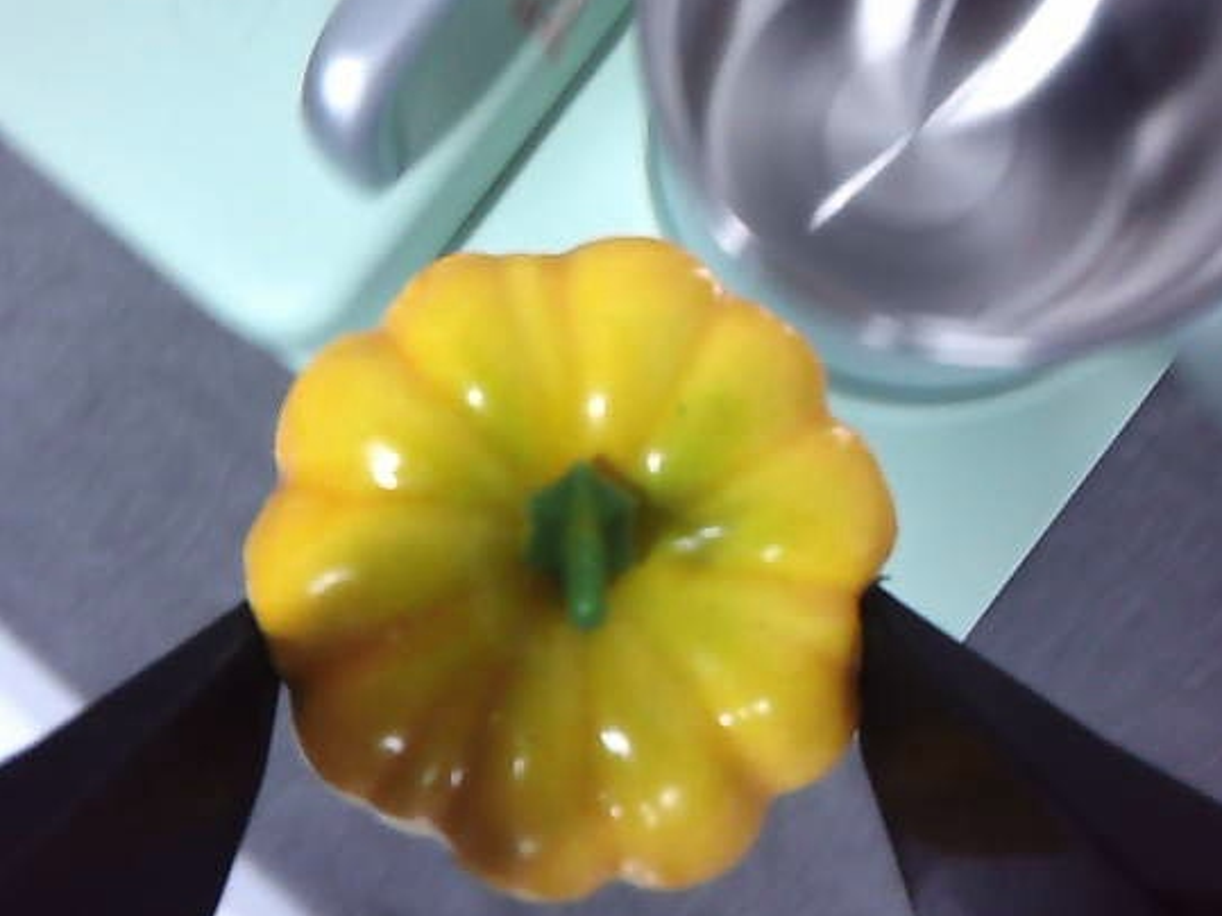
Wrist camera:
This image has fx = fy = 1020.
Find the yellow-orange pumpkin. Give the pixel, then the depth in m. Return JSON. -> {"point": [570, 552], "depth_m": 0.099}
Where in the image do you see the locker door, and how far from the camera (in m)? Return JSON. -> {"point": null, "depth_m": null}
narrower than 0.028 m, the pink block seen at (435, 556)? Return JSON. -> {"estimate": null}
